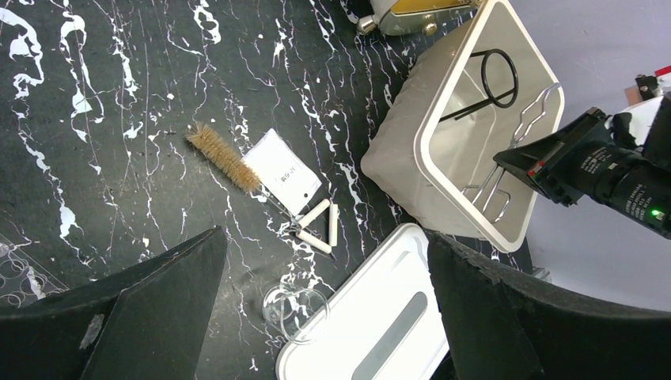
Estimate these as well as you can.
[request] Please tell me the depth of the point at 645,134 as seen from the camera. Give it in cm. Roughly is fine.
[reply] 35 cm.
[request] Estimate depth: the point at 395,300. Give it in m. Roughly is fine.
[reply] 0.49 m.
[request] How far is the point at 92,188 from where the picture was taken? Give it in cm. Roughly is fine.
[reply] 32 cm.
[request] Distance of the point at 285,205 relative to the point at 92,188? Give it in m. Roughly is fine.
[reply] 0.20 m.
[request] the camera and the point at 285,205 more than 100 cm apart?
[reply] Nope.
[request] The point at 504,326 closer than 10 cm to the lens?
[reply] Yep.
